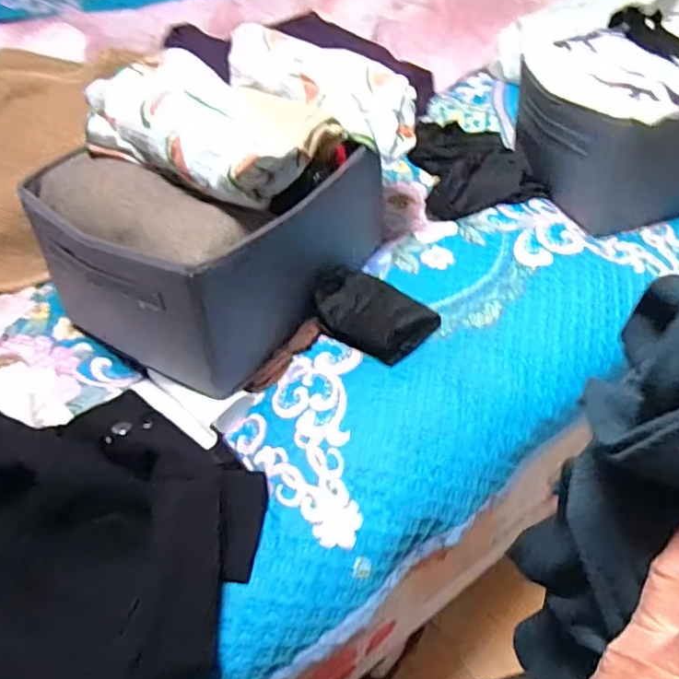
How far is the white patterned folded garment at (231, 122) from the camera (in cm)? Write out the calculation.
Edge pixels: (91, 83), (306, 168)
Real size ≈ 26.4 cm
Apparent size = sqrt((306 - 91)^2 + (168 - 83)^2) = 231 px
Focal length ≈ 570 px
Depth = focal length * real size / apparent size = 570 * 26.4 / 231 = 65.1 cm
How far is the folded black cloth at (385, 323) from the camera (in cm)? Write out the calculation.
Edge pixels: (318, 282), (430, 338)
Real size ≈ 15.4 cm
Apparent size = sqrt((430 - 318)^2 + (338 - 282)^2) = 125 px
Depth = focal length * real size / apparent size = 570 * 15.4 / 125 = 70.2 cm
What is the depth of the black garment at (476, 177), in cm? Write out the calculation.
Edge pixels: (416, 125), (545, 195)
Real size ≈ 24.2 cm
Apparent size = sqrt((545 - 416)^2 + (195 - 125)^2) = 147 px
Depth = focal length * real size / apparent size = 570 * 24.2 / 147 = 93.8 cm
